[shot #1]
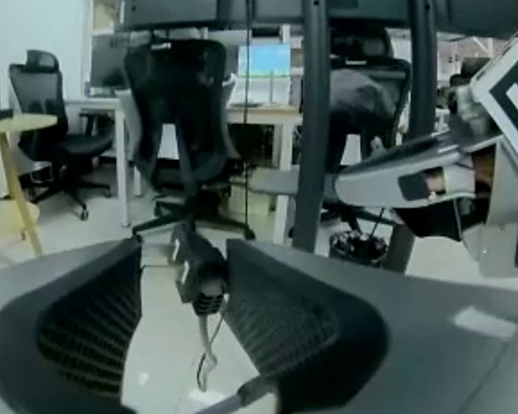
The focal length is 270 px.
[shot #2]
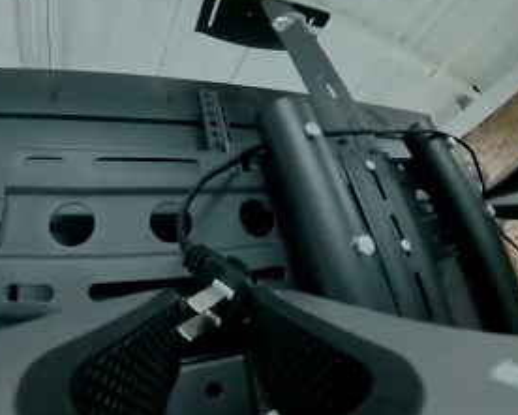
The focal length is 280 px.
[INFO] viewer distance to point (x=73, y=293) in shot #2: 0.14 metres
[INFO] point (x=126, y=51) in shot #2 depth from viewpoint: 1.50 metres
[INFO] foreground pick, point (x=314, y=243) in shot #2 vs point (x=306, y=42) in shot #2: point (x=314, y=243) in shot #2
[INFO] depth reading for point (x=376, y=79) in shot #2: 2.46 metres
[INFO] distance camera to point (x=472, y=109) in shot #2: 3.03 metres
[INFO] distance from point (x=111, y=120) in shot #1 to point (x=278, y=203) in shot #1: 1.46 metres
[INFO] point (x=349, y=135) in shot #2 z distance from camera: 0.31 metres
